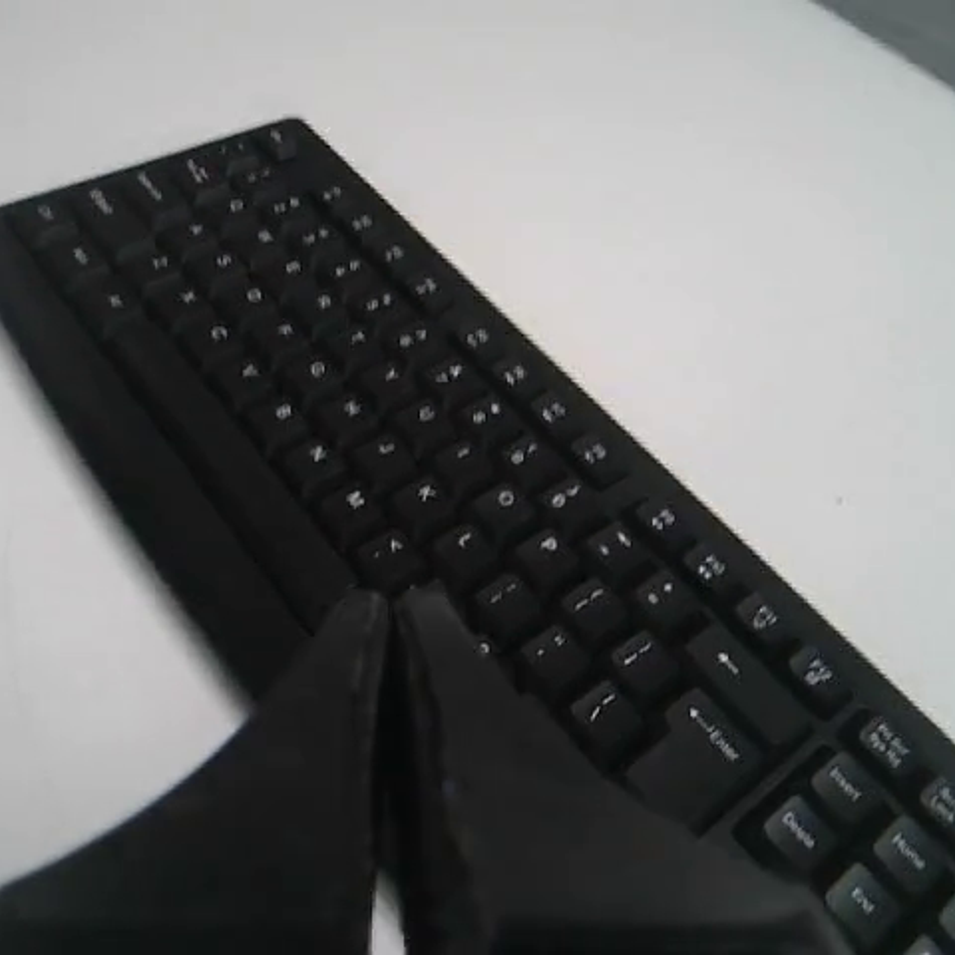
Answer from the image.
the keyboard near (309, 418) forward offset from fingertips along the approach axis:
0.18 m
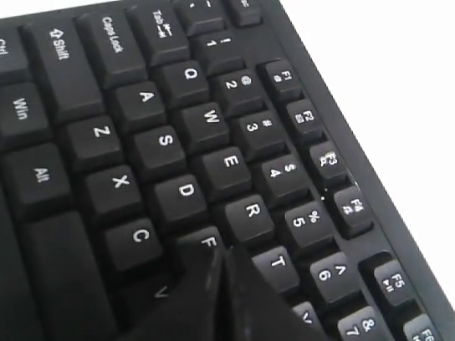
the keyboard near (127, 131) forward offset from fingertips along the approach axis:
0.04 m
